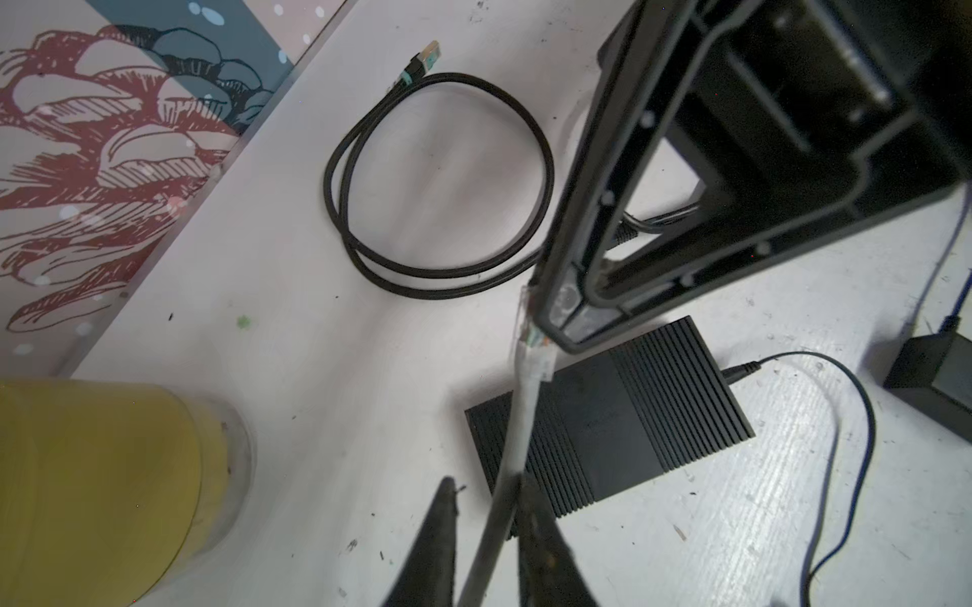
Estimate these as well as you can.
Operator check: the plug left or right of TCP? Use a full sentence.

The side of the gripper that the plug is on is the right.

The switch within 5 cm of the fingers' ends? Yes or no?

No

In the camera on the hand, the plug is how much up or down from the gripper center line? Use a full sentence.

In the wrist camera image, the vertical offset of the plug from the gripper's pointing line is 3.9 cm up.

